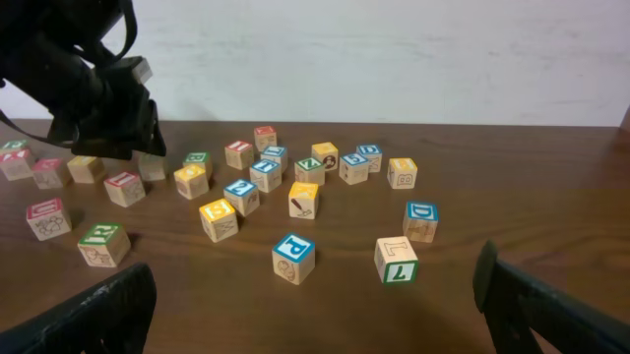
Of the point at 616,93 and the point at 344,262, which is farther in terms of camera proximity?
the point at 616,93

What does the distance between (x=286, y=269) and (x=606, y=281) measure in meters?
0.297

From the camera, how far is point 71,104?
30.4cm

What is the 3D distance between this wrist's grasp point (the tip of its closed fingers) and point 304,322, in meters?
0.188

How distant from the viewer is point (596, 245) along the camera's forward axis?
335 mm

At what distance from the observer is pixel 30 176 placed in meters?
0.449

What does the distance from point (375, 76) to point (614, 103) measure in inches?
17.46

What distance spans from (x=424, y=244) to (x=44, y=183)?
0.484 metres

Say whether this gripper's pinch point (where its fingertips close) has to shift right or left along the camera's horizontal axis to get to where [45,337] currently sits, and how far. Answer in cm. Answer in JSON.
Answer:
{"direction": "left", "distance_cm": 4.9}

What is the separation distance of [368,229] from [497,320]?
0.889 ft

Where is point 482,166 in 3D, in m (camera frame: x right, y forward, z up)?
(0.254, 0.472, 0.013)

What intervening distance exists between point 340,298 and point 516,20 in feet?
1.729

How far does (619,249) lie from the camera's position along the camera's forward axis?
12.95 inches

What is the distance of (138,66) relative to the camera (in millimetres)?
364

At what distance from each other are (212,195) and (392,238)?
23.5 centimetres

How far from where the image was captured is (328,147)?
457 mm

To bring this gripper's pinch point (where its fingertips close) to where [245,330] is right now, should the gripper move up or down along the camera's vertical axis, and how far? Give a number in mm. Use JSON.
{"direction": "down", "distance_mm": 90}

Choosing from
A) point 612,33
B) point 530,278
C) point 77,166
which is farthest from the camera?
point 612,33

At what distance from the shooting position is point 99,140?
33.9cm

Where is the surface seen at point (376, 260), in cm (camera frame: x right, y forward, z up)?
(6.2, 30.7, -8.1)

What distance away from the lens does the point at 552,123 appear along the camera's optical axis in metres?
0.602

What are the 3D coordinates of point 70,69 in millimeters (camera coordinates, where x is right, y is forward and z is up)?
(-220, 287, 97)

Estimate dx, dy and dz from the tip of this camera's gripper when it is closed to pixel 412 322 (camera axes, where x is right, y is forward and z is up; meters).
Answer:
(0.083, 0.166, -0.085)

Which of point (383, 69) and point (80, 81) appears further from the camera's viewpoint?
point (383, 69)

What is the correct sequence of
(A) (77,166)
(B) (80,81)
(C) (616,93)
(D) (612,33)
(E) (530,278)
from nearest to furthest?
(E) (530,278), (B) (80,81), (A) (77,166), (D) (612,33), (C) (616,93)

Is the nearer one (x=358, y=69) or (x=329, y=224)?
(x=329, y=224)

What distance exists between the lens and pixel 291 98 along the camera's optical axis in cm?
59.5
